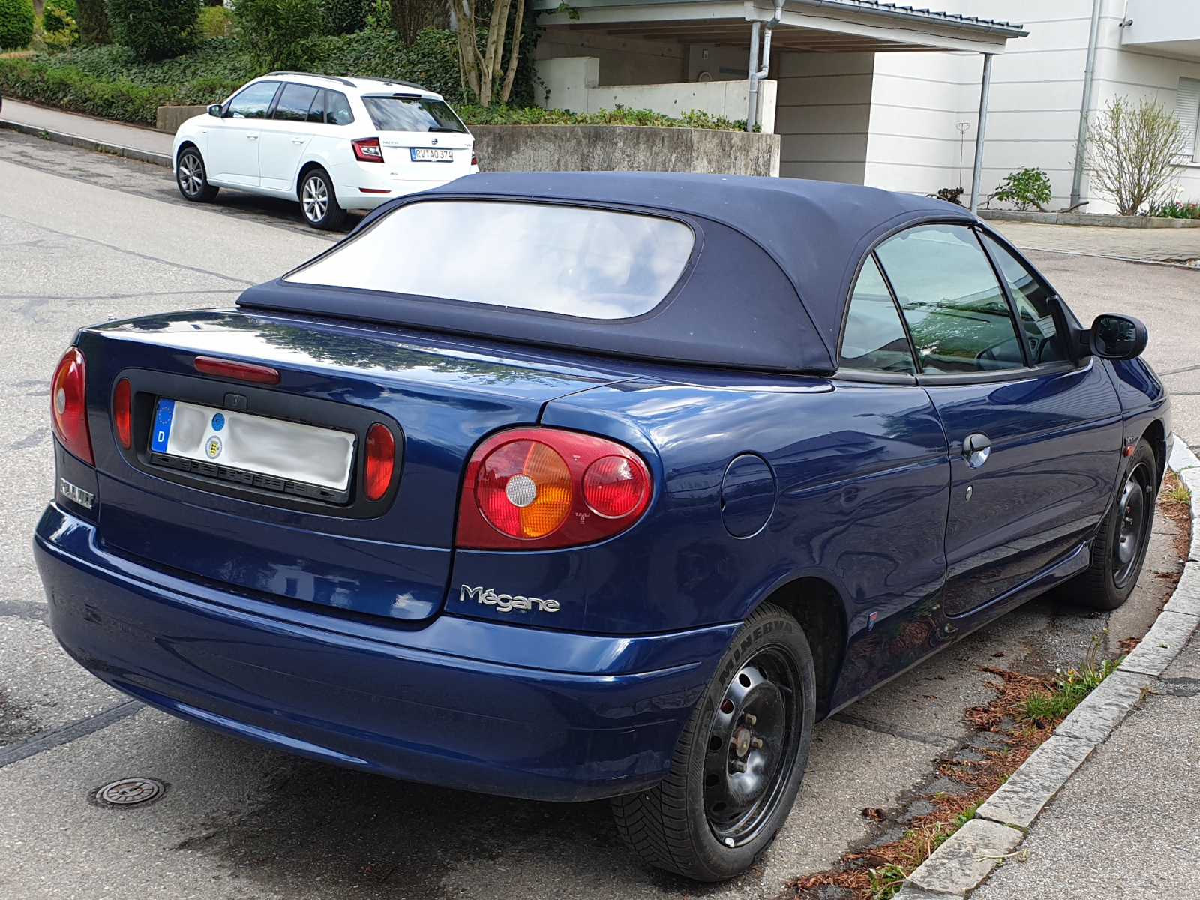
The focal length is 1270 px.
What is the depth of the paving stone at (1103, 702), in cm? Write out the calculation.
Endpoints: (1054, 733), (1153, 679)
Actual size: about 35.2 cm
Apparent size = sqrt((1153 - 1054)^2 + (733 - 679)^2) = 113 px
Depth = focal length * actual size / apparent size = 1270 * 35.2 / 113 = 395.6 cm
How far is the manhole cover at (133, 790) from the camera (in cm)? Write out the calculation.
Endpoints: (93, 797), (164, 788)
Actual size: about 18.3 cm
Apparent size = sqrt((164 - 93)^2 + (797 - 788)^2) = 72 px
Depth = focal length * actual size / apparent size = 1270 * 18.3 / 72 = 322.8 cm
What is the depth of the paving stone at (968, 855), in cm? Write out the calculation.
Endpoints: (899, 894), (1023, 835)
Actual size: about 33.1 cm
Apparent size = sqrt((1023 - 899)^2 + (894 - 835)^2) = 137 px
Depth = focal length * actual size / apparent size = 1270 * 33.1 / 137 = 306.8 cm
